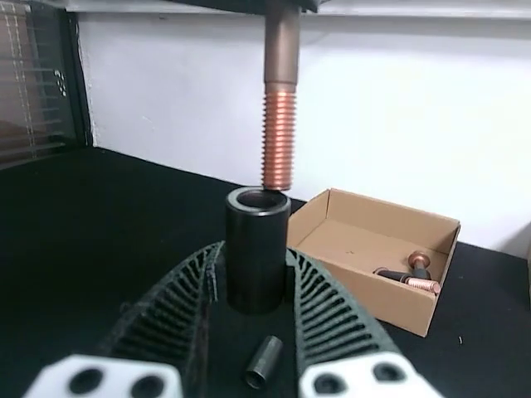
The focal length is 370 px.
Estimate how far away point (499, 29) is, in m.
0.36
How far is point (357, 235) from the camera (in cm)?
43.6
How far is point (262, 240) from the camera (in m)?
0.11
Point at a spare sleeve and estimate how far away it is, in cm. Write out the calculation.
Position in the image: (263, 362)
Edge pixels: (253, 356), (274, 367)
Apparent span = √((274 - 253)² + (367 - 356)²) = 24 px
Real span ≈ 1.6 cm
Depth = focal length × real span / apparent span = 370 × 1.6 / 24 = 24.7 cm
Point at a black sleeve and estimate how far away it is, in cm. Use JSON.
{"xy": [256, 274], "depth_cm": 11.3}
